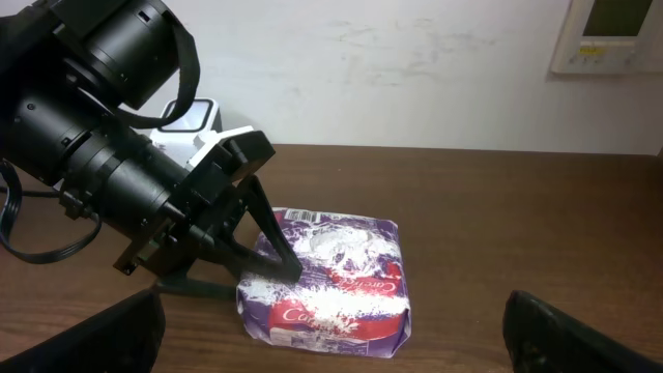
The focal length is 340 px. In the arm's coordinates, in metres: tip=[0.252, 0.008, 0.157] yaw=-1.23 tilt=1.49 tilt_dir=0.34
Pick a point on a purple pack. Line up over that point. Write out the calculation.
Purple pack: pixel (339, 312)
Going straight down, the gripper lands: below the picture
Gap right in the picture ≈ 0.007 m
Gap up in the picture ≈ 0.100 m
Picture right, in the arm's axes = (cos(yaw), sin(yaw)) = (cos(-1.23), sin(-1.23)) = (0.334, -0.942)
Picture up, in the arm's axes = (-sin(yaw), cos(yaw)) = (0.942, 0.334)
Move = gap right · picture right + gap up · picture up = 0.007 · (0.334, -0.942) + 0.100 · (0.942, 0.334) = (0.097, 0.027) m
New position = tip + move = (0.252, 0.008) + (0.097, 0.027) = (0.349, 0.035) m
Distance to move = √(0.097² + 0.027²) = 0.101 m
Lined up to begin with (within 0.02 m)? 0.101 ≥ 0.02, so no
